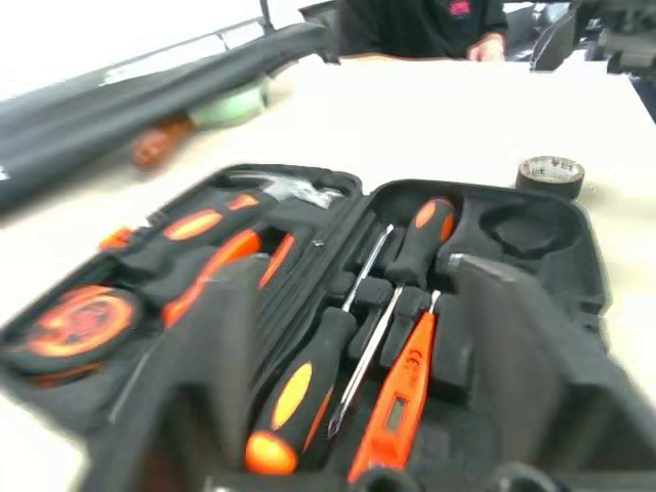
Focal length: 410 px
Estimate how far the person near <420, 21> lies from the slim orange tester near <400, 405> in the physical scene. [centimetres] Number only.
94.2
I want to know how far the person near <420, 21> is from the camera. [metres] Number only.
0.890
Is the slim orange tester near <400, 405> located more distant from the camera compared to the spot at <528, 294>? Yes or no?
yes
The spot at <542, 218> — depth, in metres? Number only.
0.264
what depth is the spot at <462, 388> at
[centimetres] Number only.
17.6
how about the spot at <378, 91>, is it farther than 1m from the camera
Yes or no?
no
